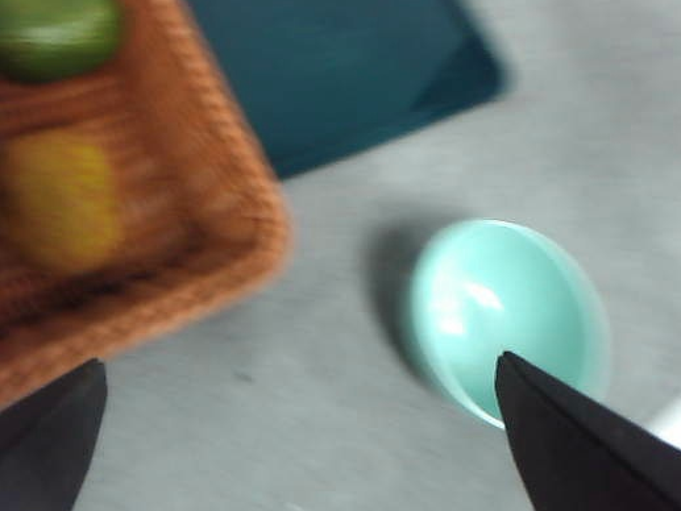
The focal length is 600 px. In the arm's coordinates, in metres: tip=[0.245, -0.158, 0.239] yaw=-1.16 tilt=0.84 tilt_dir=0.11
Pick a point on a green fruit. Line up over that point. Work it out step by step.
Green fruit: pixel (44, 23)
Spot straight below the gripper: (176, 452)
Offset right in the picture: about -0.091 m
Offset up in the picture: about 0.194 m
Picture right, in the arm's axes = (cos(yaw), sin(yaw)) = (cos(-1.16), sin(-1.16)) = (0.399, -0.917)
Picture up, in the arm's axes = (-sin(yaw), cos(yaw)) = (0.917, 0.399)
Move = offset right * picture right + offset up * picture up = -0.091 * (0.399, -0.917) + 0.194 * (0.917, 0.399) = (0.142, 0.161) m
New position = tip + move = (0.245, -0.158) + (0.142, 0.161) = (0.387, 0.003) m
Length of the move = sqrt(0.142^2 + 0.161^2) = 0.215 m
Lined up before the move (within 0.02 m)? 0.215 >= 0.02, so no
